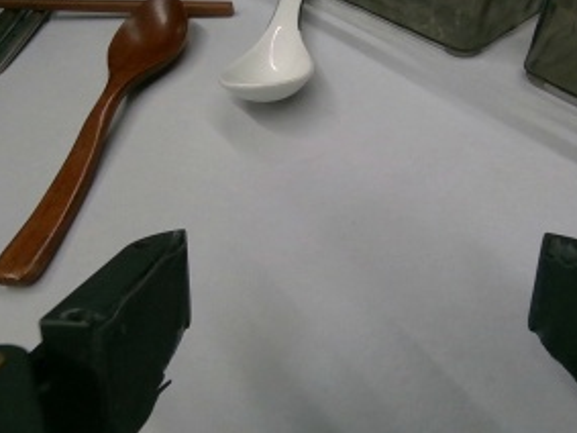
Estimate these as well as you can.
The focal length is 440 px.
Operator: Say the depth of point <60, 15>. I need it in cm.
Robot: approx. 30.5 cm
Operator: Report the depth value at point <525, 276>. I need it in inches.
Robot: approx. 5.3 in
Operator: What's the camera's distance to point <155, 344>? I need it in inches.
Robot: approx. 3.0 in
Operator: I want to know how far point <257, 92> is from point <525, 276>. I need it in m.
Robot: approx. 0.125 m
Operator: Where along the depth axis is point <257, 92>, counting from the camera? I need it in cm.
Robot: approx. 19.0 cm
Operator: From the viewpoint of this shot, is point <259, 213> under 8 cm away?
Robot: nope
